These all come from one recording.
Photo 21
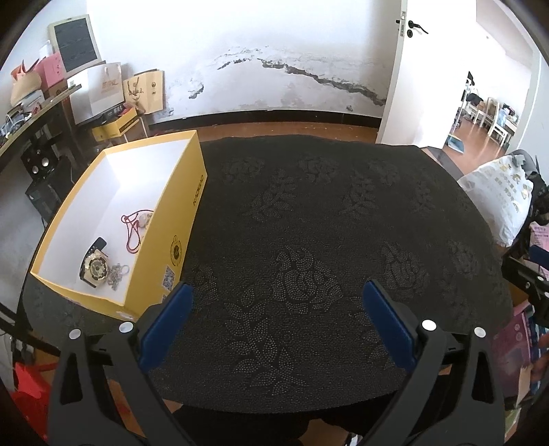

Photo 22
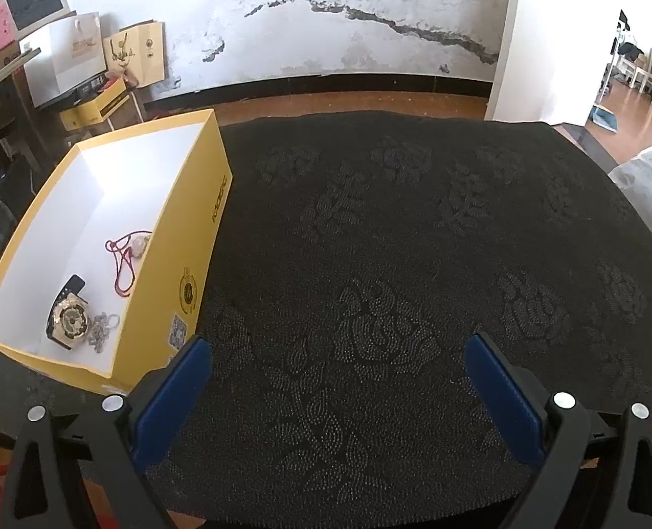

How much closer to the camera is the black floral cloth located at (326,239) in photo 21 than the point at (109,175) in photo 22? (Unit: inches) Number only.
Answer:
2.4
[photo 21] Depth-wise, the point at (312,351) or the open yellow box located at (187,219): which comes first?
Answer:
point at (312,351)
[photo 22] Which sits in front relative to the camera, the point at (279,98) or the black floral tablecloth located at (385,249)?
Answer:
black floral tablecloth located at (385,249)
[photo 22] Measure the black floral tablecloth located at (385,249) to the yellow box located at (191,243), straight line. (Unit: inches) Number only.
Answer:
7.7
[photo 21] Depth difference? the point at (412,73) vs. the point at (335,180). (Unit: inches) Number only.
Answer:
15.9
